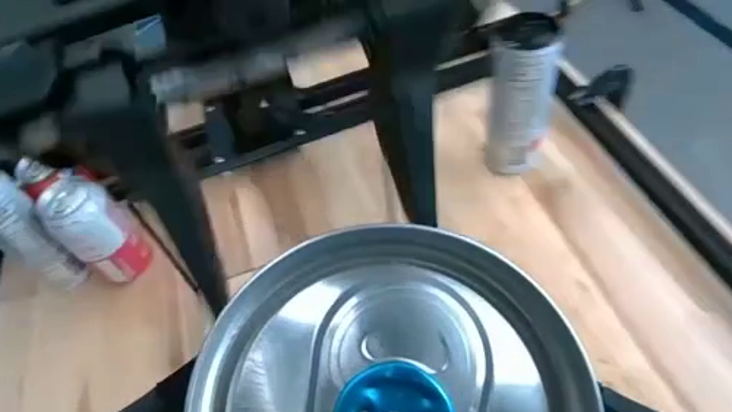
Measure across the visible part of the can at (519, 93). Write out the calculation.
Physical size ≈ 5.6 cm
Opposite edges: (491, 92), (552, 95)
Apparent size = √((552 - 491)² + (95 - 92)²) = 61 px
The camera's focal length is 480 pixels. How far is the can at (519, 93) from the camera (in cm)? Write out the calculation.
Depth = focal length · physical size / apparent size = 480 · 5.6 / 61 = 44.1 cm
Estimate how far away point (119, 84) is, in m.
0.143
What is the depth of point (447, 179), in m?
0.542
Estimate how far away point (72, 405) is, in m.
0.473
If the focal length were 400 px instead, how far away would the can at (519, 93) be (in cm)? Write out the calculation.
Depth = focal length · physical size / apparent size = 400 · 5.6 / 61 = 36.7 cm
